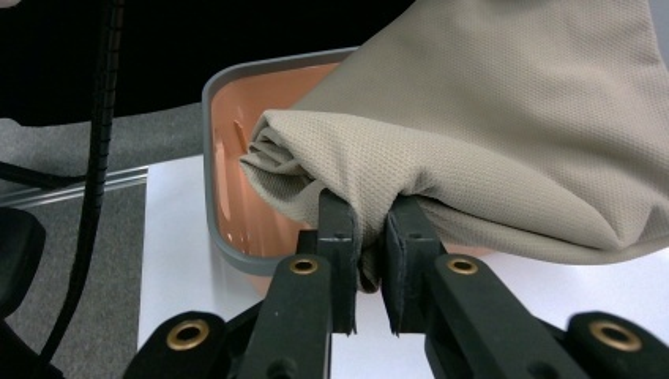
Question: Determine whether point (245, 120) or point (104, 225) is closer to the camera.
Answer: point (245, 120)

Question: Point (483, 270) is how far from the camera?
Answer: 0.069 meters

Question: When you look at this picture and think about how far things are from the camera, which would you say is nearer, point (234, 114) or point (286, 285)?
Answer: point (286, 285)

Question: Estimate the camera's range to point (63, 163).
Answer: 1.235 meters

